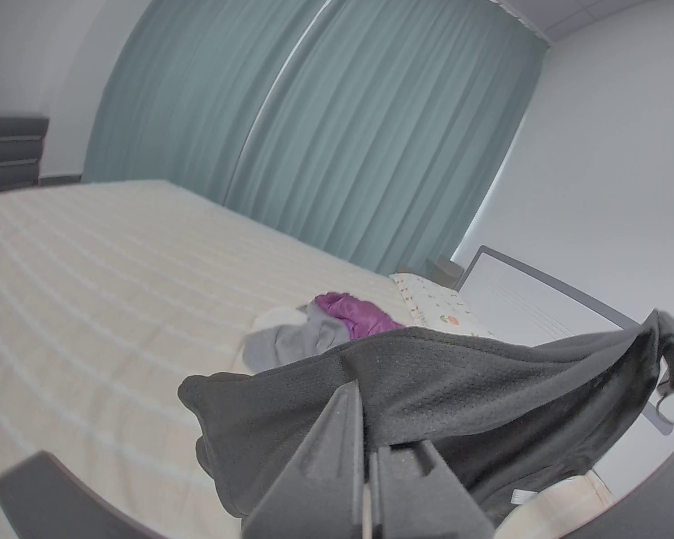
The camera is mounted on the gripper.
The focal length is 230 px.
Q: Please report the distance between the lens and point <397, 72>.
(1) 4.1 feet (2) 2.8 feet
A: 1
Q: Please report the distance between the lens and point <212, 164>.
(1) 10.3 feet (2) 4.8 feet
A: 2
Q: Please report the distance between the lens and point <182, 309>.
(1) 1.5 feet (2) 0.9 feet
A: 1
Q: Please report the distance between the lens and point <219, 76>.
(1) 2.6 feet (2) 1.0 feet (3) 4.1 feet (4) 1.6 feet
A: 3
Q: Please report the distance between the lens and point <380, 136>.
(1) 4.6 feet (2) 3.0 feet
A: 1
